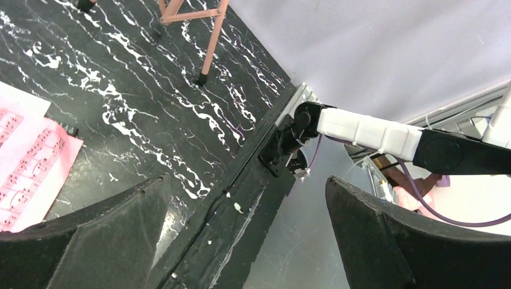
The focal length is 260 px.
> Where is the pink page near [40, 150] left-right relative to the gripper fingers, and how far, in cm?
left 25.8 centimeters
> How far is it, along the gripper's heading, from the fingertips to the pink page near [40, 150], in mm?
approximately 118 millimeters
